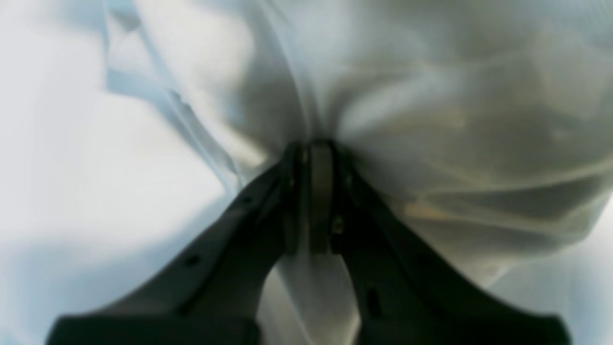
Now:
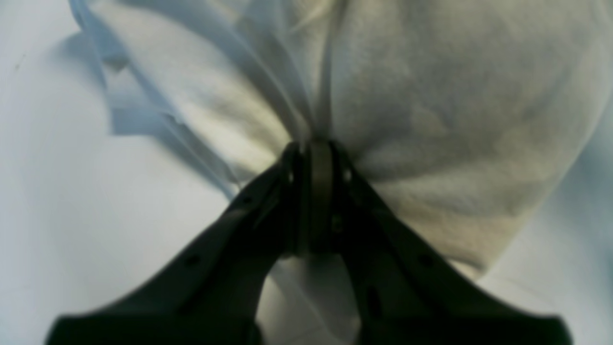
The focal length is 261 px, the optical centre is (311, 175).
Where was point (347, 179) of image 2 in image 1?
on the gripper
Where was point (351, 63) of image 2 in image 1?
hidden
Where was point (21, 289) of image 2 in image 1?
out of view
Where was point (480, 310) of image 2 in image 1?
on the gripper
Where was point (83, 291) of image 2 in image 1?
out of view
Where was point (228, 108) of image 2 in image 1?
hidden
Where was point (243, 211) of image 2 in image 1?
on the gripper
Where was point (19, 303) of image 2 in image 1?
out of view
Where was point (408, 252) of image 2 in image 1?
on the gripper
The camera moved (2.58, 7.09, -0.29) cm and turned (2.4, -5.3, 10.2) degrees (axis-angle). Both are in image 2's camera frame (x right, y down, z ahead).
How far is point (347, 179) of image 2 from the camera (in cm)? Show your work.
Same point in image 1: it moves with the camera, so can't triangulate
Depth by eye ≈ 9.2 cm
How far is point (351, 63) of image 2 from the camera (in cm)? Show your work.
Same point in image 1: hidden, so can't triangulate
Depth by eye ≈ 9.6 cm
